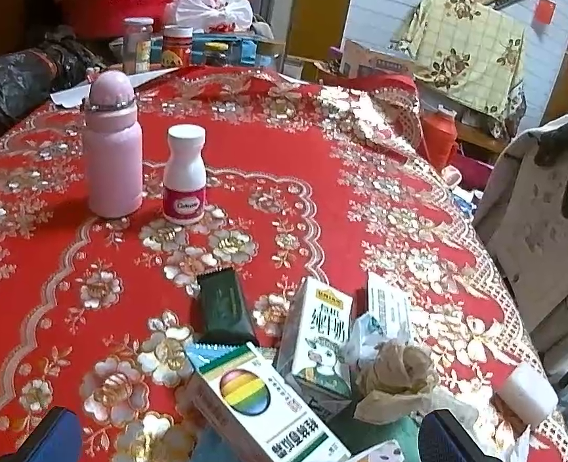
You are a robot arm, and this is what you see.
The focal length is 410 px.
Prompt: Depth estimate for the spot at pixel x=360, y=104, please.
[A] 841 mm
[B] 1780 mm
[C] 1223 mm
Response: [A] 841 mm

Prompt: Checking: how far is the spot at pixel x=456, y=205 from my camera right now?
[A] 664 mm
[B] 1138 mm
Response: [A] 664 mm

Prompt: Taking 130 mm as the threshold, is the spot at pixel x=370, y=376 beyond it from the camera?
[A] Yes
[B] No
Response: [A] Yes

